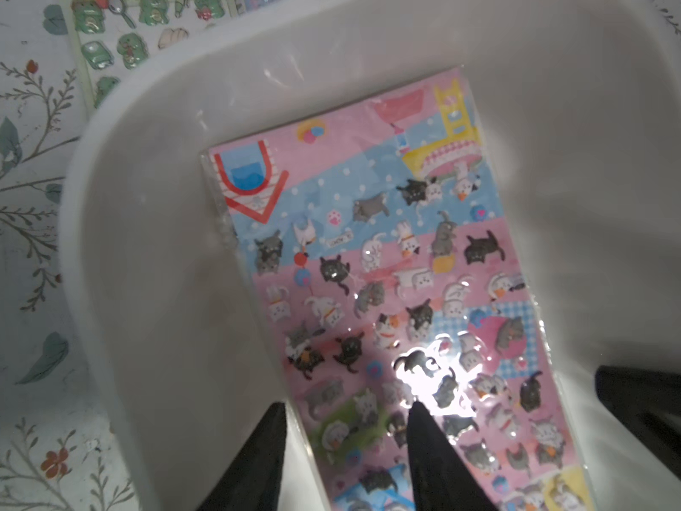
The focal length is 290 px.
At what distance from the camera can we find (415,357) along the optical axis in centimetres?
10.2

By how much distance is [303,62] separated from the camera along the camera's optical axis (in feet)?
0.265

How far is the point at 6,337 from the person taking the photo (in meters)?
0.147

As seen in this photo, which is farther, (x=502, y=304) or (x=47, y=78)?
(x=47, y=78)

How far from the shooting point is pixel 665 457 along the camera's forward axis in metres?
0.091

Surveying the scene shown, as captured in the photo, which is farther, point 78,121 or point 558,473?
point 78,121

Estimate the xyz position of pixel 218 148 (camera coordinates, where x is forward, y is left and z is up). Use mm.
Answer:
(95, 40, 33)

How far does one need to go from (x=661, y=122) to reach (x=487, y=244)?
5.1 centimetres

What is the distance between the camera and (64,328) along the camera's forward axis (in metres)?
0.150

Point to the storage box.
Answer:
(149, 288)

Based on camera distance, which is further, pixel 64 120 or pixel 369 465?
pixel 64 120

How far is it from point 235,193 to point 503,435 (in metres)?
0.126

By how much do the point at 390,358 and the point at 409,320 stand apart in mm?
14

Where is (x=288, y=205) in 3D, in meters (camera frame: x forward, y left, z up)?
(0.099, 0.018, 0.016)

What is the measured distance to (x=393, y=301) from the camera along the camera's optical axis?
4.00 inches

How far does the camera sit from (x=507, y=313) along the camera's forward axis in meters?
0.103

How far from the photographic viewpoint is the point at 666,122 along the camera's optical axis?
0.071 m
